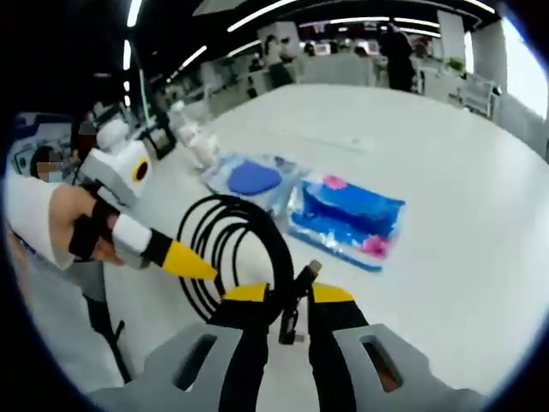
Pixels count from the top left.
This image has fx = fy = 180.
the surface at <407, 173> z-depth	24.8 cm.
the surface at <407, 173> / the surface at <298, 323> distance	26.8 cm.
depth to the surface at <343, 99>	55.9 cm.
depth to the surface at <298, 323>	14.7 cm.
3D distance between the surface at <329, 320> and the surface at <187, 168>	50.0 cm.
